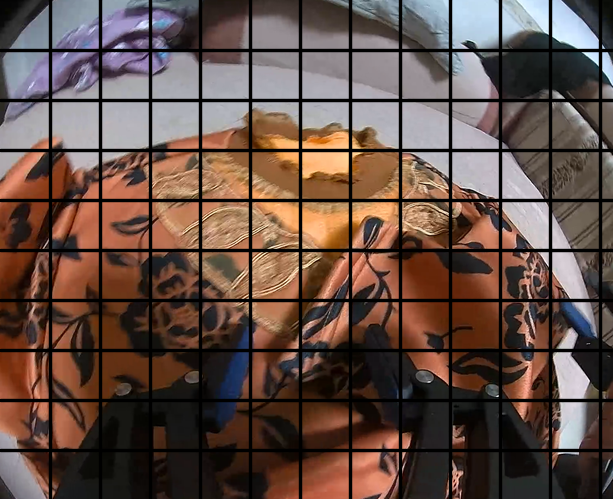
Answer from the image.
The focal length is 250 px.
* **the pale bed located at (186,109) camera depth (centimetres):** 22
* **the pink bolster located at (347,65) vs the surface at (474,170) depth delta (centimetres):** 6
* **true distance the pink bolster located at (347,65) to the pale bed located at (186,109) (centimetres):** 34
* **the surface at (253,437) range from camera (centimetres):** 9
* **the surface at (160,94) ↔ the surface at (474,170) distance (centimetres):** 47
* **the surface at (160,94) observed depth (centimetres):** 23
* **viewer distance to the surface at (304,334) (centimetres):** 12
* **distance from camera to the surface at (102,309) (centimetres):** 10
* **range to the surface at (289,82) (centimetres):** 31
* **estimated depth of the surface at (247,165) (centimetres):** 18
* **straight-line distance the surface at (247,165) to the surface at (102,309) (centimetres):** 14
